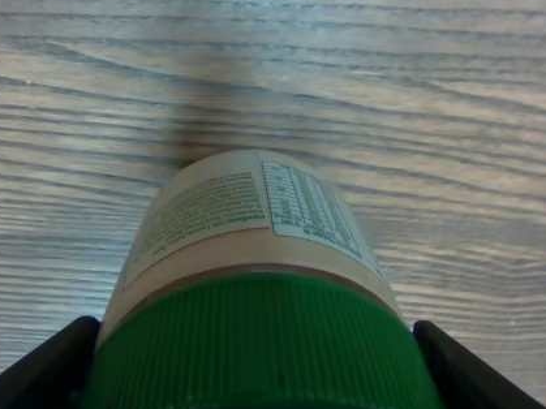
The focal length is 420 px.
Q: how far away is point 385,29 from the camera in this shot
Answer in centimetres. Tell me briefly.
A: Close to 15.8 cm.
Q: Point 91,166 or point 288,231: which one is farther away from the camera? Tell me briefly.
A: Point 91,166, I'd say.
Q: Distance of point 501,255 from the lens, in centimetres? Tell me briefly.
A: The depth is 19.5 cm.
Q: Compare the depth of point 319,189 and point 46,91. Which is farther? Tell me briefly.
A: Point 46,91 is the farther one.
Q: I'd like the distance from the camera to point 477,14. Answer in centimetres. Tell me briefly.
A: Roughly 16.1 cm.
Q: What distance separates point 477,14 from point 319,189, in centimetres? Tell me briefly.
A: My estimate is 10.3 cm.
Q: How far is point 288,231 located from point 501,255, in centimetres? Tell me briefly.
A: Estimated: 14.7 cm.
